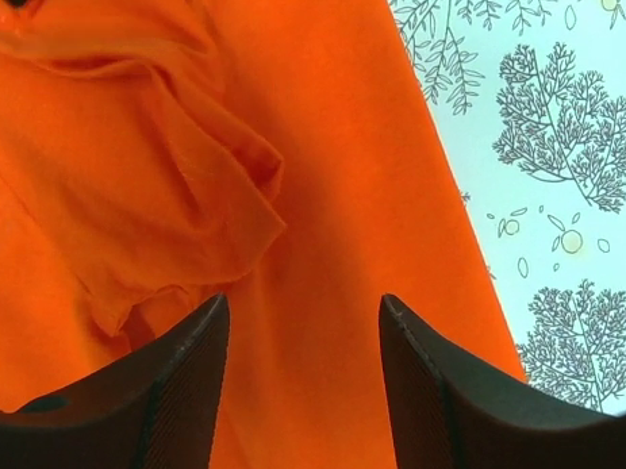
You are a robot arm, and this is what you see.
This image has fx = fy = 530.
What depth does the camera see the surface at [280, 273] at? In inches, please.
Around 7.5 in.
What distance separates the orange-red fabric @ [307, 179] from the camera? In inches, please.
Approximately 7.6 in.
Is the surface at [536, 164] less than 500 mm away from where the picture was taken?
Yes.
